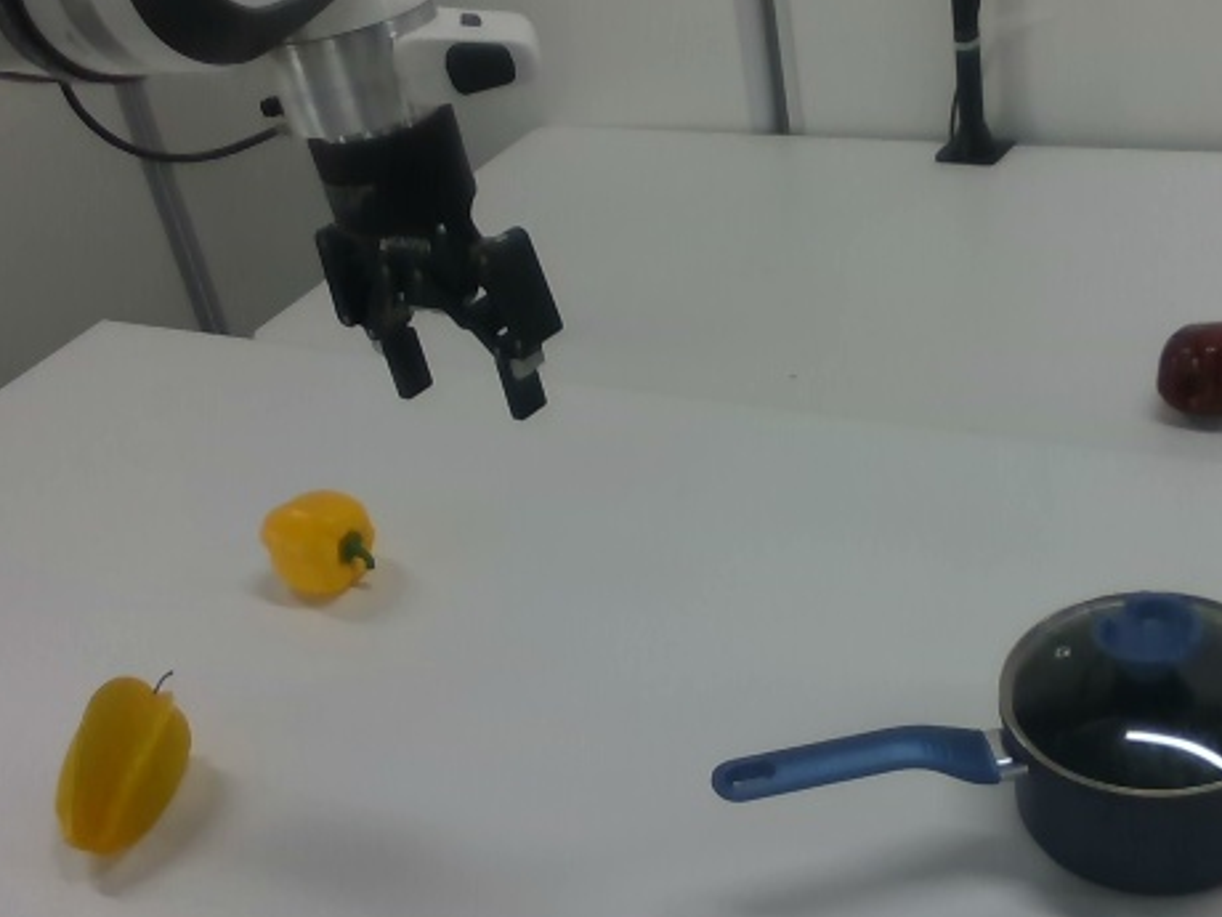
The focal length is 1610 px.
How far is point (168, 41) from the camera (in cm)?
67.7
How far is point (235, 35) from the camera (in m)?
0.689
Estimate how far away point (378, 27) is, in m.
0.762
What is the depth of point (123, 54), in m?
0.697
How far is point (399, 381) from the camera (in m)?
0.915
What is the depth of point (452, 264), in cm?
82.9
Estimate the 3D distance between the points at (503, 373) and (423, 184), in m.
0.107
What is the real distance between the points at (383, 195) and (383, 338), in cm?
12.1
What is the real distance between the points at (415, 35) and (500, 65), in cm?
4.3
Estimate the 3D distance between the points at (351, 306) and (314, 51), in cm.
17.6
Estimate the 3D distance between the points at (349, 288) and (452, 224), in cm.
10.5
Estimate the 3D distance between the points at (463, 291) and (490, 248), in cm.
4.4
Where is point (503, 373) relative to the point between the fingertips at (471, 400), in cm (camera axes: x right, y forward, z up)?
2.5, -4.9, 1.1
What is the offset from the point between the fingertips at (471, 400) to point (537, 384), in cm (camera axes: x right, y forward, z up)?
4.2, -4.1, 0.6
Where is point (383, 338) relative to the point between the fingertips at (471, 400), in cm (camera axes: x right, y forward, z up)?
-5.0, 0.3, 3.4
